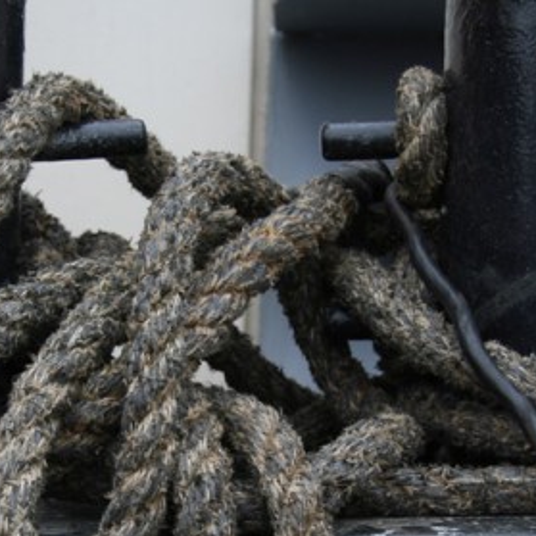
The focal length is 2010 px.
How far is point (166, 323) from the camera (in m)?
1.325
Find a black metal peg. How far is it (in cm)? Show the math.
Pixel: (97, 141)
Endpoints: (39, 154), (145, 133)
Span in the image = sqrt((145 - 39)**2 + (154 - 133)**2) = 108 px
True span ~ 8.0 cm
Depth = focal length * true span / span in the image = 2010 * 8.0 / 108 = 148.9 cm
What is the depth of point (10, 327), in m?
1.377
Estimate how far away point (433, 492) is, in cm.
137.9
